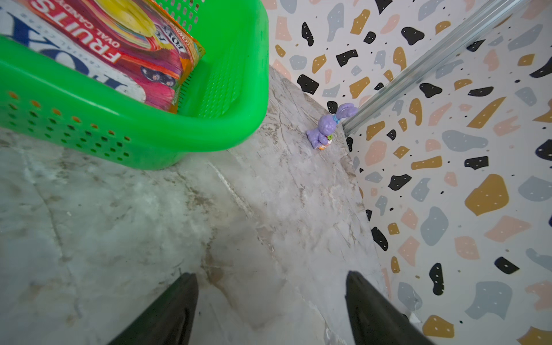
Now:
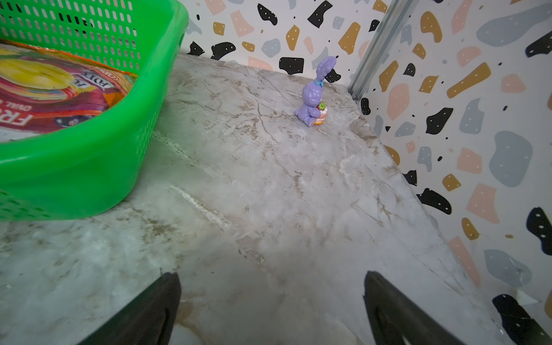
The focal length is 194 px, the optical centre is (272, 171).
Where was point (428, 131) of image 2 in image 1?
[389, 186]
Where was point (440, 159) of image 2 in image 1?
[391, 209]
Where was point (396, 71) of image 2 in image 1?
[381, 130]
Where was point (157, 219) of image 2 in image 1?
[198, 190]
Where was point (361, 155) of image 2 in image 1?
[344, 187]
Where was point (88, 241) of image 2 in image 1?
[140, 192]
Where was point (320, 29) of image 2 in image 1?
[341, 68]
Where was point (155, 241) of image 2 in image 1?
[196, 210]
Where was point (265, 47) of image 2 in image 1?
[293, 59]
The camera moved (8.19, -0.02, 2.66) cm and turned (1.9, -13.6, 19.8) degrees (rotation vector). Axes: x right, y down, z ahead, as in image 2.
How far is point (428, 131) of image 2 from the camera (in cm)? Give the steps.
Same point in image 1: (389, 186)
Lens distortion: small
Corrected for the turn = (389, 186) rotated by (-1.9, 13.6, -19.8) degrees = (462, 138)
Disparity in x = 462 − 428 = 34 px
Pixels from centre = 462 − 272 = 190 px
Depth = (focal length × move right − pixels from centre × move ahead) / disparity = (194 × 8.19 − 190 × 2.66) / 34 = (1588.86 − 505.4) / 34 = 1083.46 / 34 = 31.9 cm
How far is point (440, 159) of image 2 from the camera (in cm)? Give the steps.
Same point in image 1: (391, 209)
Lens distortion: small
Corrected for the turn = (391, 209) rotated by (-1.9, 13.6, -19.8) degrees = (476, 163)
Disparity in x = 476 − 440 = 36 px
Pixels from centre = 476 − 272 = 204 px
Depth = (focal length × move right − pixels from centre × move ahead) / disparity = (194 × 8.19 − 204 × 2.66) / 36 = (1588.86 − 542.64) / 36 = 1046.22 / 36 = 29.1 cm
